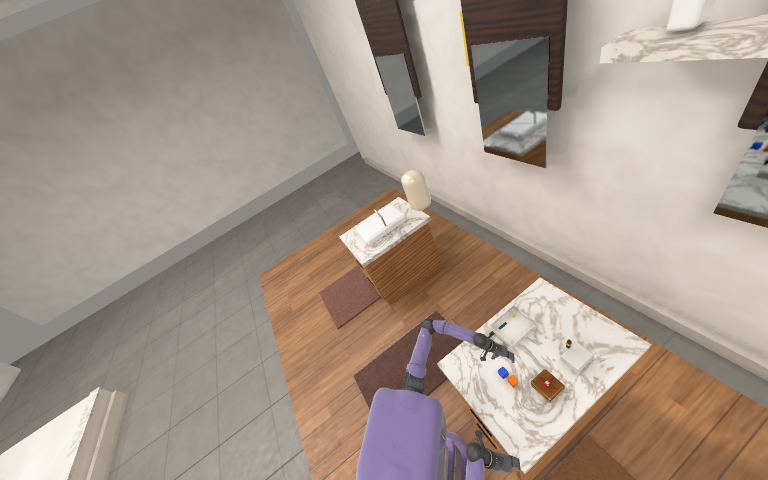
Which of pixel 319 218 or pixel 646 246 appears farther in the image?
pixel 319 218

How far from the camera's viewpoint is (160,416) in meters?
3.343

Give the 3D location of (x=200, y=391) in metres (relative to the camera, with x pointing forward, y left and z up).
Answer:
(3.401, 2.255, -1.862)

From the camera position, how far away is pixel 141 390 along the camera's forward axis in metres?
3.763

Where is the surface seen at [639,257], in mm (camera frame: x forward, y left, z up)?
(2169, -2002, -137)

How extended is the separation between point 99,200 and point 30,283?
7.635 ft

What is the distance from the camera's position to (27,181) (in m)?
5.209

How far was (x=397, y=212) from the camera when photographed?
9.905ft

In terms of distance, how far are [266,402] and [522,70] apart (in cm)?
381.4

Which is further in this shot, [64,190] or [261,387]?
[64,190]

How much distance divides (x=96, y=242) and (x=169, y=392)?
4.801 metres

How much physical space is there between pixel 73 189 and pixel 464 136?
7.555 m

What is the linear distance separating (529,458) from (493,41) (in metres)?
2.526

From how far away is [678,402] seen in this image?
6.198 feet

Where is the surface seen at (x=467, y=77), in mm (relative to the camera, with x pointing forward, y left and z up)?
(2558, -772, 1502)

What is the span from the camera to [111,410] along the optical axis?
3.467 metres

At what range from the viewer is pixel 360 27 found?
3540 mm

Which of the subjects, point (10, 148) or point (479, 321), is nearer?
point (479, 321)

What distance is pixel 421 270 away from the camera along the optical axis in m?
3.306

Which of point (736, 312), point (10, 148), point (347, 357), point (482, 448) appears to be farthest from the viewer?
point (10, 148)

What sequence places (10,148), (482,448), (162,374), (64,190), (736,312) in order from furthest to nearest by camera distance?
(64,190) > (10,148) > (162,374) > (736,312) > (482,448)

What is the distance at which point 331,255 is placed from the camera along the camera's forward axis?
4.397 meters

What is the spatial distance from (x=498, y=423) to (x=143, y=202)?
25.770 ft
